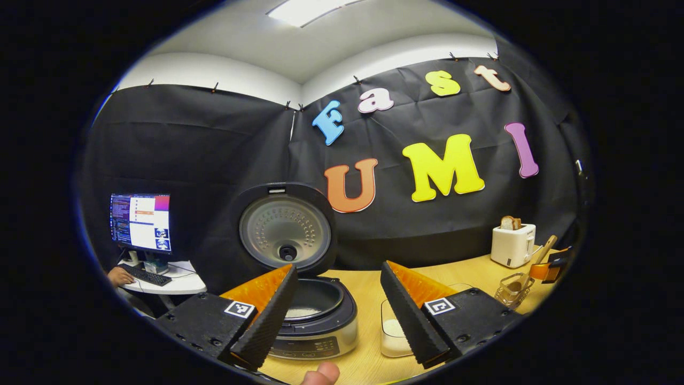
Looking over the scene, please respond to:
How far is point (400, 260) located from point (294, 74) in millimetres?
2163

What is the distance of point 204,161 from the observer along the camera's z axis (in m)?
0.730

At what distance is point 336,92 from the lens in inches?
40.58

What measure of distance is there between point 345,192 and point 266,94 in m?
1.289

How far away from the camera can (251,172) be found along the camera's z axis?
0.937 m

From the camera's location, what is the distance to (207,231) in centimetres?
72.3

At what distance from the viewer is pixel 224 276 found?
0.716 metres

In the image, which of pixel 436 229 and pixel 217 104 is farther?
pixel 217 104

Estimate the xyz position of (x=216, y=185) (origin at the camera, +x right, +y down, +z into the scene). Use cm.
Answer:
(-69.6, -5.9, 78.4)

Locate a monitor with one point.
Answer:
(140, 221)

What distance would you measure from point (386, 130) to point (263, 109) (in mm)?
904

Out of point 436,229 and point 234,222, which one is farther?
point 436,229

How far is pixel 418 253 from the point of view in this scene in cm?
65.9

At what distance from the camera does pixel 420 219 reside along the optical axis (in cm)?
66.4

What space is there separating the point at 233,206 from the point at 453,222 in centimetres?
75.1

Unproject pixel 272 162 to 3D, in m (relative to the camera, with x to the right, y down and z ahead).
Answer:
(-0.438, -0.239, 1.038)

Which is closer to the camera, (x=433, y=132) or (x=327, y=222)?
(x=327, y=222)

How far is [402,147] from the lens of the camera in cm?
73.4

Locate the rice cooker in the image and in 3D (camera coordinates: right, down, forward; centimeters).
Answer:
[315,321], at (-3.5, 20.6, 18.0)
